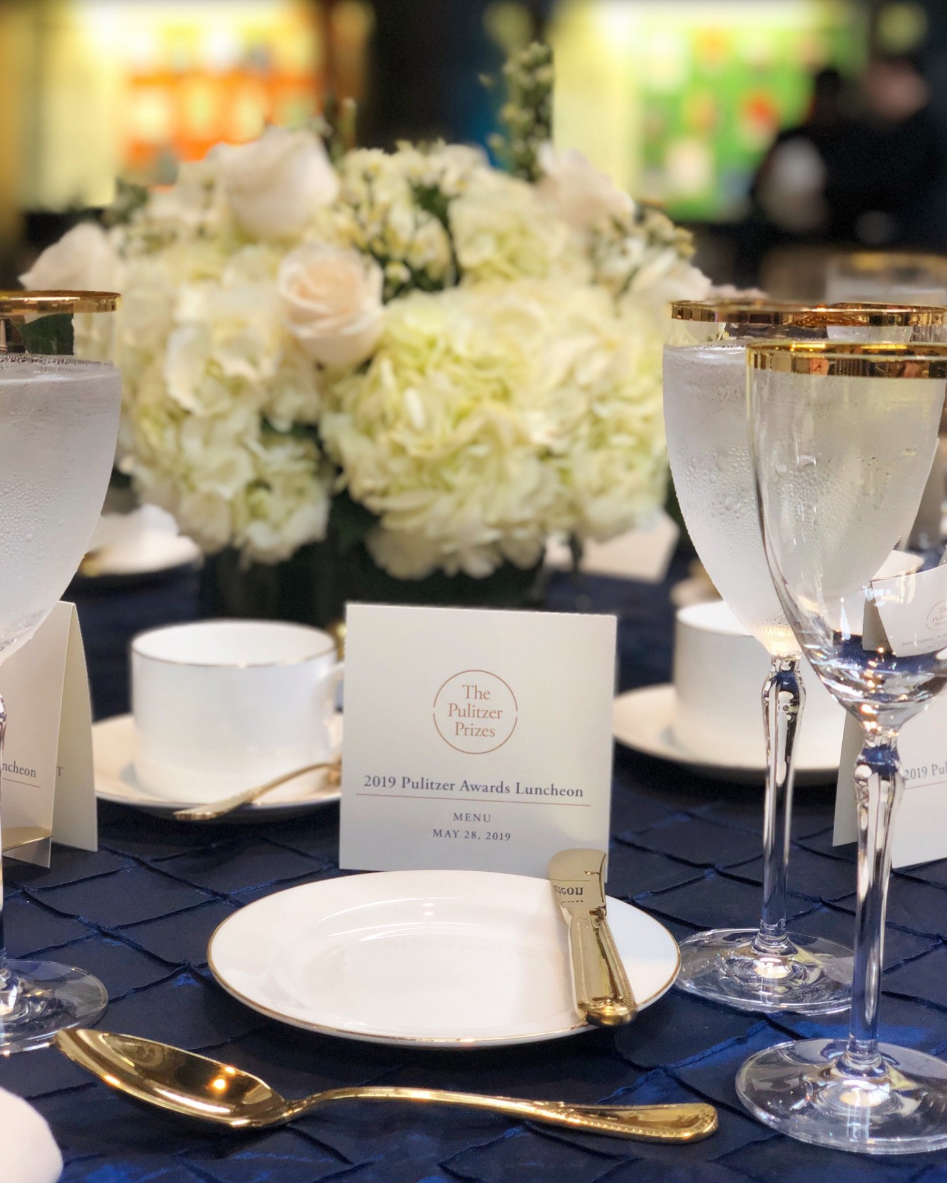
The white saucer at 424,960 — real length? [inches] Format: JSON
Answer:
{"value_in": 6.5}
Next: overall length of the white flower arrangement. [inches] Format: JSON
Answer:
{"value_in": 12.2}
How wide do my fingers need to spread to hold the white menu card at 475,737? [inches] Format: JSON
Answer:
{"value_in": 4.6}
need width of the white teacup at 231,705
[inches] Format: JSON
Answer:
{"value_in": 3.5}
